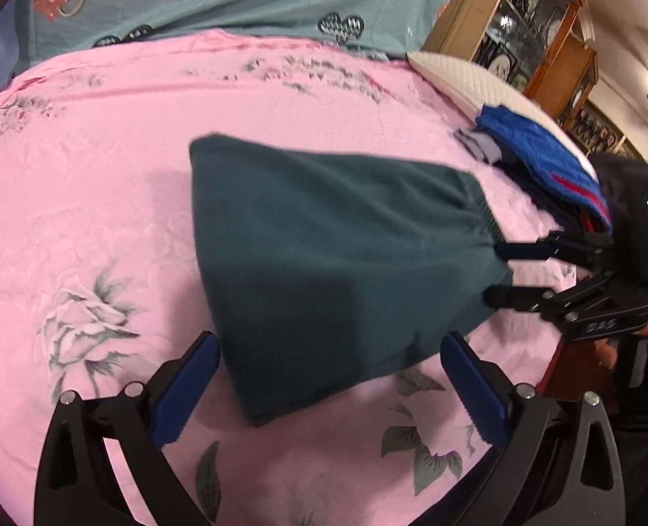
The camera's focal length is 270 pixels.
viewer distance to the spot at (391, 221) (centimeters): 18
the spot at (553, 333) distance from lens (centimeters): 20
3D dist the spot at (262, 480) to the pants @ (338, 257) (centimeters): 12
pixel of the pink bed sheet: (106, 186)
